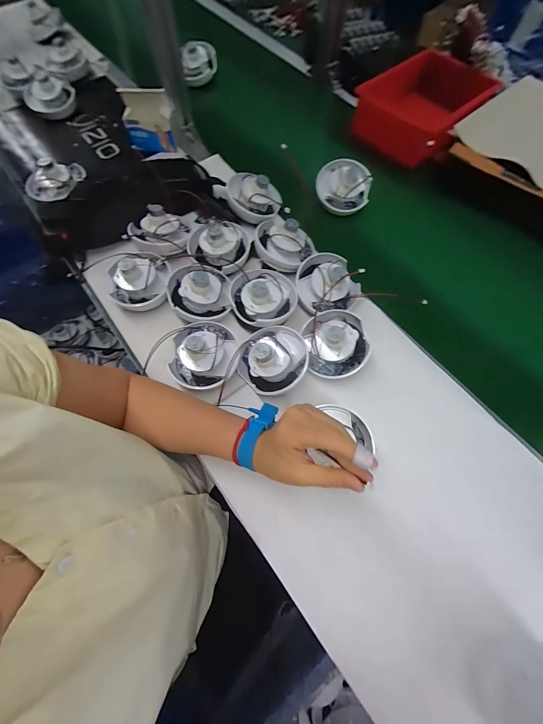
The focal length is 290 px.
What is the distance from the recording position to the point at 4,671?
15.8cm

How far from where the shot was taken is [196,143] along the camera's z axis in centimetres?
65.0

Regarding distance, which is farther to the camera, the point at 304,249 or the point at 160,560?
the point at 304,249

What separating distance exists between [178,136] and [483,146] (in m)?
0.626

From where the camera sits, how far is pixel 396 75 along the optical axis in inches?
26.24

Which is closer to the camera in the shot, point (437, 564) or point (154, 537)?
point (154, 537)

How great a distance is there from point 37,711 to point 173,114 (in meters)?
0.822

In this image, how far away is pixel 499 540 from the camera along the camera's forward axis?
45.2 cm

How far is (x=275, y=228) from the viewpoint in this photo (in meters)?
0.507

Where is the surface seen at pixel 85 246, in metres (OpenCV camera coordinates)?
(-0.320, -0.199, 0.503)

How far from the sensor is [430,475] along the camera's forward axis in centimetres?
53.1

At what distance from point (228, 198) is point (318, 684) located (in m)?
0.814

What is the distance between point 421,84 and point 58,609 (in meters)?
1.132

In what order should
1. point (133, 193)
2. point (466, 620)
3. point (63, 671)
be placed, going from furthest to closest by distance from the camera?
1. point (133, 193)
2. point (466, 620)
3. point (63, 671)

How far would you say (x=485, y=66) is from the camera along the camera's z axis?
64.2cm

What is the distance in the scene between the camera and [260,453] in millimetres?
321

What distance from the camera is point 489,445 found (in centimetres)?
49.6

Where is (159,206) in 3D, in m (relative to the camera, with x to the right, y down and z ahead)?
(-0.186, -0.257, 0.486)

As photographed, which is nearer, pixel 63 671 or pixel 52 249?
pixel 63 671

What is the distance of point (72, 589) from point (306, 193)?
0.669 metres

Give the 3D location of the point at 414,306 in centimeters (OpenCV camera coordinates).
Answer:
(34.8, -13.5, 71.4)

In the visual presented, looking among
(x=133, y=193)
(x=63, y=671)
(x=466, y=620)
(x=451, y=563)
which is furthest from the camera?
(x=133, y=193)

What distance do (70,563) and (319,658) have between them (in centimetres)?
47.6
